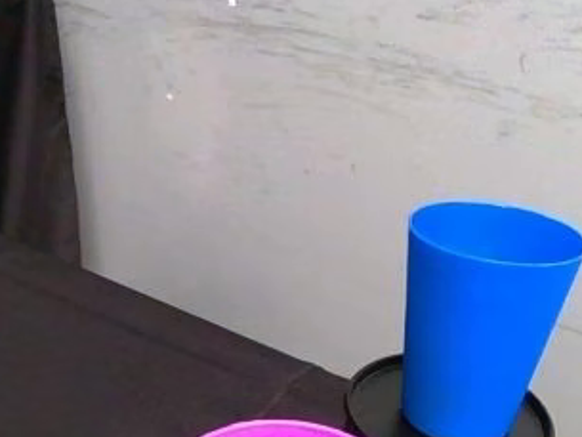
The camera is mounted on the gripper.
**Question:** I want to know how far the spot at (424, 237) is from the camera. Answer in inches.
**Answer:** 11.8 in

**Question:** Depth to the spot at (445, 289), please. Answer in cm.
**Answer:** 26.8 cm

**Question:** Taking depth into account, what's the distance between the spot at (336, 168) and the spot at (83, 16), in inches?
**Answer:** 15.4 in

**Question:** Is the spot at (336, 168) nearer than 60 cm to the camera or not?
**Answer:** no

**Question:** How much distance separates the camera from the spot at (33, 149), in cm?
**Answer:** 94.9 cm

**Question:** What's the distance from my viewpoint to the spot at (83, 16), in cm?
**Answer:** 93.7 cm

